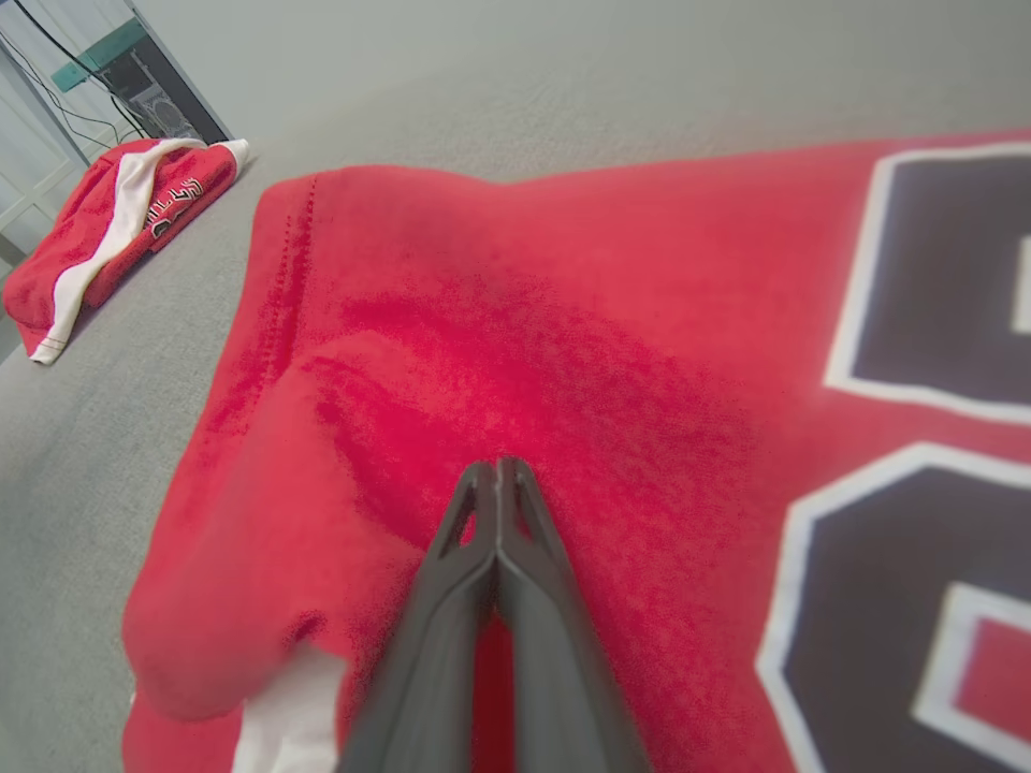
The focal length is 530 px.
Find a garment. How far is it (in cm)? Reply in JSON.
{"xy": [151, 184], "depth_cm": 36.9}
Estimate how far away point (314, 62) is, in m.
0.804
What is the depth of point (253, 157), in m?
0.409
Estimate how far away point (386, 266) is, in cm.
12.7
